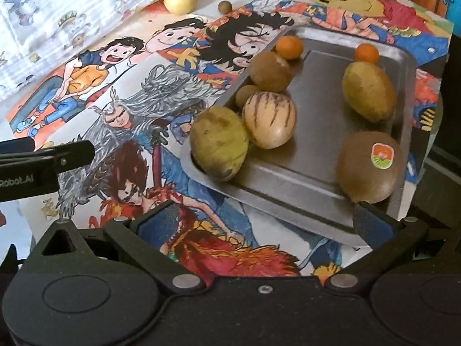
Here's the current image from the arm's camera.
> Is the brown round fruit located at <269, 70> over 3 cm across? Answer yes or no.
Yes.
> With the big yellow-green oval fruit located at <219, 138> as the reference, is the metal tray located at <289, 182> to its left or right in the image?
Right.
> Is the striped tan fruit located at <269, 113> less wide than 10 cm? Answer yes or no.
Yes.
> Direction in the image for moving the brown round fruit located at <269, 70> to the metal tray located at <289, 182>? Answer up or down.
Down.
